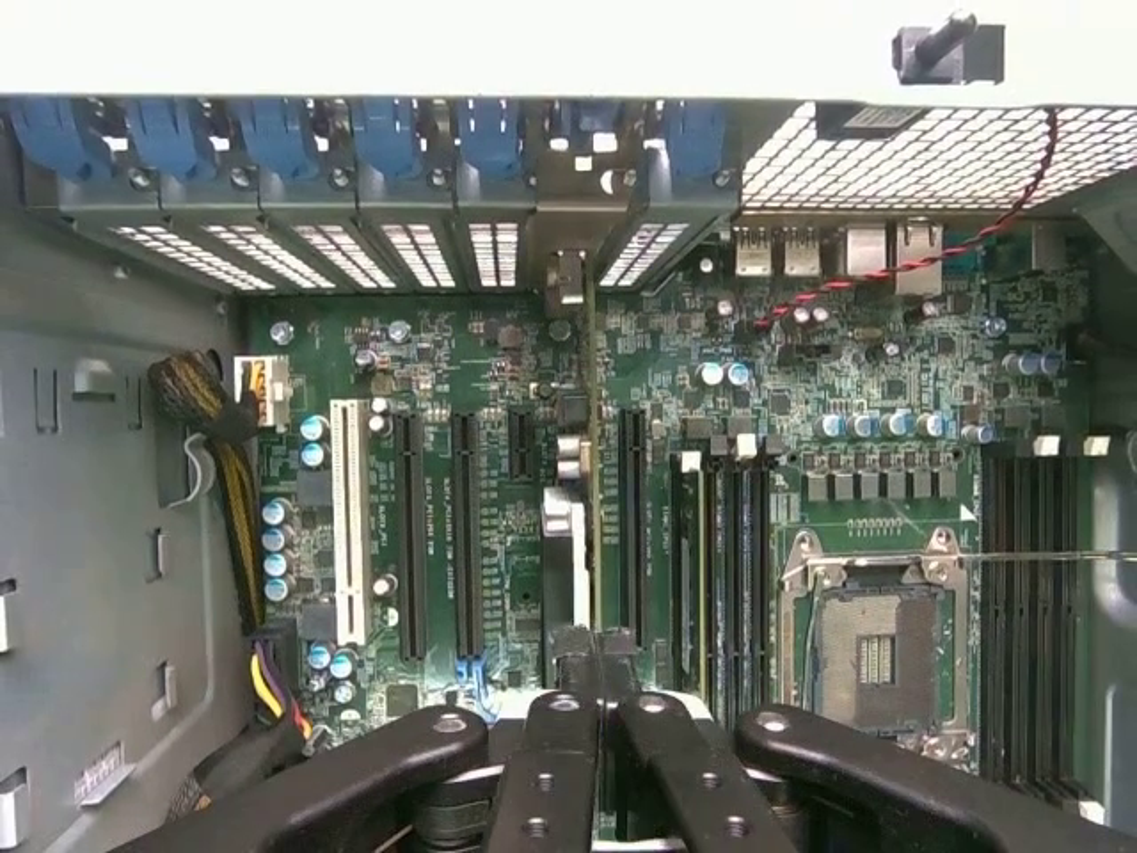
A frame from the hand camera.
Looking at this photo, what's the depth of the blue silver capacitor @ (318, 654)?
0.248m
